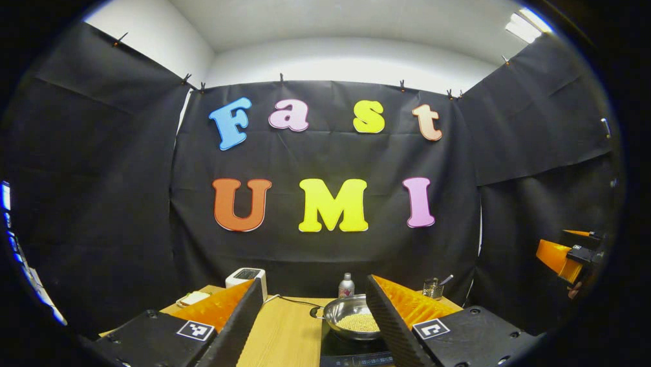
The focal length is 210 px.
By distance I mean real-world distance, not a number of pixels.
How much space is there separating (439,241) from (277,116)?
47.18 inches

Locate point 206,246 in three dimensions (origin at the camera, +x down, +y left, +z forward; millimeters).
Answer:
(373, 623, 907)

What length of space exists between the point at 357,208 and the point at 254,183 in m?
0.548

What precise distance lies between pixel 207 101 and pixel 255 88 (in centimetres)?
34.4

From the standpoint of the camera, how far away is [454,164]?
1037 mm

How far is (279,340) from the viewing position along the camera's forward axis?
1.432 ft

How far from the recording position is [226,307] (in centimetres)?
9.0

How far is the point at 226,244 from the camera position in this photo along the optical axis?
3.058 feet

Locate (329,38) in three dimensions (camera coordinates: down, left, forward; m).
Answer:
(-1.764, -0.061, 1.698)

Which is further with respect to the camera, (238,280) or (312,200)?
(312,200)

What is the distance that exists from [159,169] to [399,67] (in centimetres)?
191.9

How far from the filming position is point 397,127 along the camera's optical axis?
1.128 metres

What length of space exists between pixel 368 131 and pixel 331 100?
0.323 m

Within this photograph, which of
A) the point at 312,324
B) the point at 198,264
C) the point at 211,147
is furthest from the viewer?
the point at 211,147

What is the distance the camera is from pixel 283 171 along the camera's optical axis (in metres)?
1.054

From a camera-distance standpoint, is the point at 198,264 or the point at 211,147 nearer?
the point at 198,264

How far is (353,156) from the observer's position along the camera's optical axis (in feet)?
3.574

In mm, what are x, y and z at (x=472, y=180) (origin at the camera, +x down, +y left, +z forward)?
(-31, -859, 990)

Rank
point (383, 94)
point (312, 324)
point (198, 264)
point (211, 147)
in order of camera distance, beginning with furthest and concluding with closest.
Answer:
1. point (383, 94)
2. point (211, 147)
3. point (198, 264)
4. point (312, 324)

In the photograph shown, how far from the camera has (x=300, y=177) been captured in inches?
41.52

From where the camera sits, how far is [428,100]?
1.154m

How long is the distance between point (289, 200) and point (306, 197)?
0.083m
